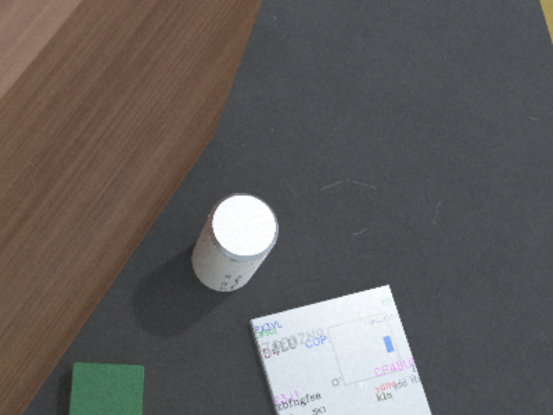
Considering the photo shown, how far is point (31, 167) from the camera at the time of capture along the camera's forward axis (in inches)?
14.42

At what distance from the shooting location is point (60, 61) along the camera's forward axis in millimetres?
323

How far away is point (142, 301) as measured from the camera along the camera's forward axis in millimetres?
873

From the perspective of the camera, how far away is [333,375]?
2.887ft

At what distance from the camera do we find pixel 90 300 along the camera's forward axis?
0.795 m

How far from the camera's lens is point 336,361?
88.6 cm

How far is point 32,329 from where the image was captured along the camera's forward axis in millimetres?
597

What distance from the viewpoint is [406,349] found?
90.7cm
